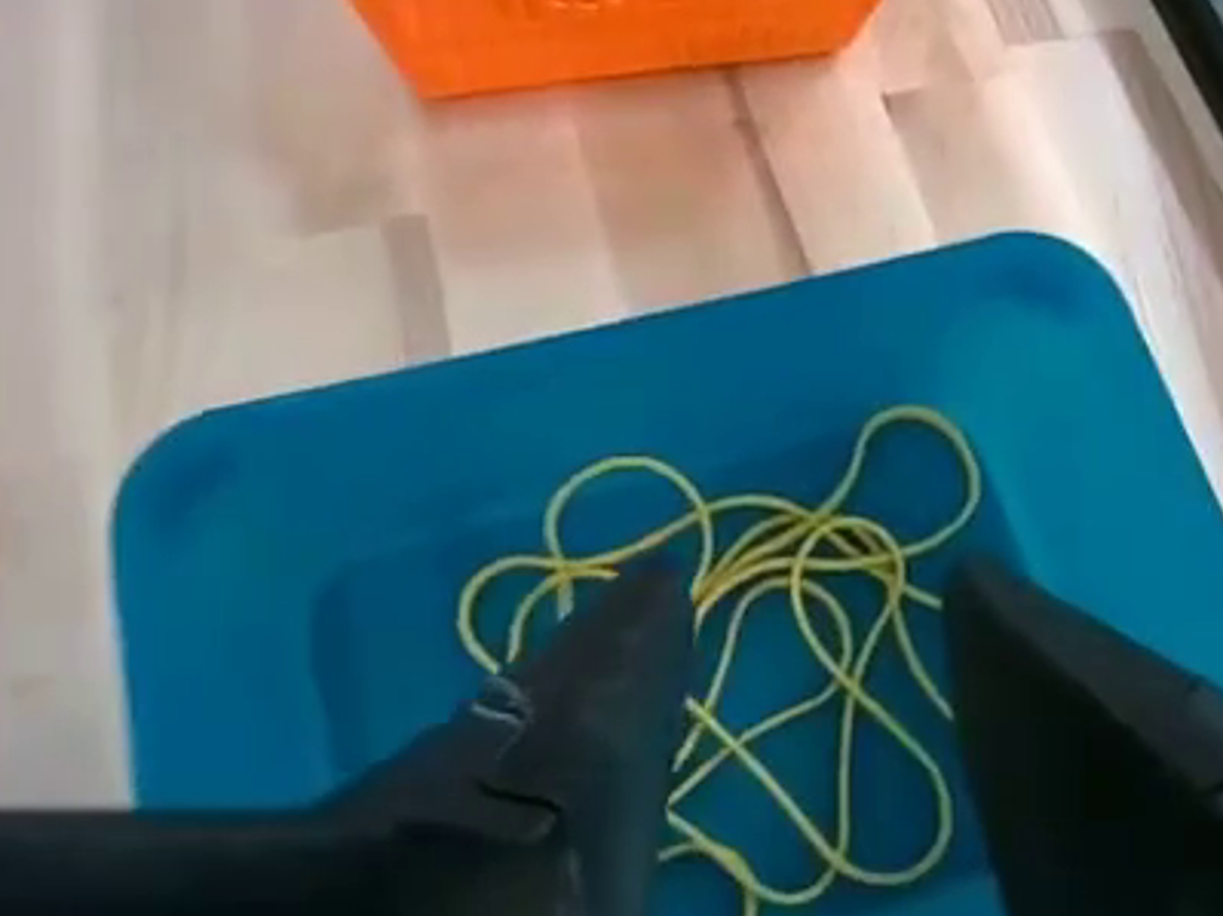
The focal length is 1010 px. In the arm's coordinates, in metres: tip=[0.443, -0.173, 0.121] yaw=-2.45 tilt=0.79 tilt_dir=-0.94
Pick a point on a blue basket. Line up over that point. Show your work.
Blue basket: at (255, 595)
Where the gripper would land: (751, 745)
Error right in the picture: about -0.100 m
Error up in the picture: about 0.025 m
Picture right, in the arm's axes = (cos(yaw), sin(yaw)) = (cos(-2.45), sin(-2.45)) = (-0.770, -0.638)
Picture up, in the arm's axes = (-sin(yaw), cos(yaw)) = (0.638, -0.770)
Move = error right * picture right + error up * picture up = -0.100 * (-0.770, -0.638) + 0.025 * (0.638, -0.770) = (0.093, 0.045) m
Target = tip + move = (0.443, -0.173) + (0.093, 0.045) = (0.536, -0.128) m
Length of the move = sqrt(0.093^2 + 0.045^2) = 0.103 m
Lined up before moving (within 0.02 m)? 0.103 >= 0.02, so no
